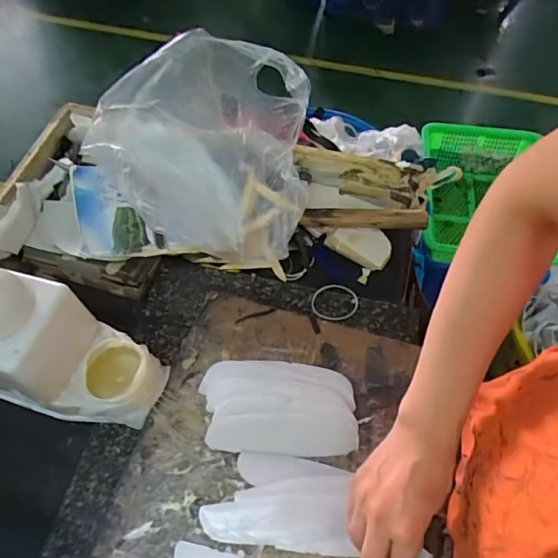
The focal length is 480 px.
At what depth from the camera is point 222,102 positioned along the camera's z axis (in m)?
0.641

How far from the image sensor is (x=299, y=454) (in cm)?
50.6

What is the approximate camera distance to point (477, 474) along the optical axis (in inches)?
15.73

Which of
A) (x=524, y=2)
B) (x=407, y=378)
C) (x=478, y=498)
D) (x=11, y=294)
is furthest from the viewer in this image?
(x=524, y=2)

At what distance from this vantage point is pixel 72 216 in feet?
1.957

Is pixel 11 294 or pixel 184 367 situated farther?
pixel 184 367

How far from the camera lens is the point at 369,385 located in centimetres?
55.8

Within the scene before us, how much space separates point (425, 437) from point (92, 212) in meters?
0.466

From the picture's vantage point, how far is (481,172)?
3.926ft

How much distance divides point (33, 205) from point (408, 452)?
1.750 ft

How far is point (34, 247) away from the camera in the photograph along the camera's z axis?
2.002 feet

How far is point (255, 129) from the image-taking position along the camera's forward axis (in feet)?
2.063

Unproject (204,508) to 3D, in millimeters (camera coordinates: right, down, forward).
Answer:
(-73, 226, 474)

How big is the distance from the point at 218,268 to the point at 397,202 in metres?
0.282

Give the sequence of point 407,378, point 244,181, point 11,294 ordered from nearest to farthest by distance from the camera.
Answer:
1. point 11,294
2. point 407,378
3. point 244,181

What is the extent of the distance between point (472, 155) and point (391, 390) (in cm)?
82.0

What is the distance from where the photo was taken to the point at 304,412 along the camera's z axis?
52.0 centimetres

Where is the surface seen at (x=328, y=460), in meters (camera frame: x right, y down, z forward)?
(0.052, 0.190, 0.507)

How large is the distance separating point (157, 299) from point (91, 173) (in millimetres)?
189

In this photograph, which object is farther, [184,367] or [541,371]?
[184,367]

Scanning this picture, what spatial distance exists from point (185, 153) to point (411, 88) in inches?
66.55

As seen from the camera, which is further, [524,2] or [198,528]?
[524,2]

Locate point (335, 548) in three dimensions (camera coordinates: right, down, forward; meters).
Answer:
(0.054, 0.257, 0.460)
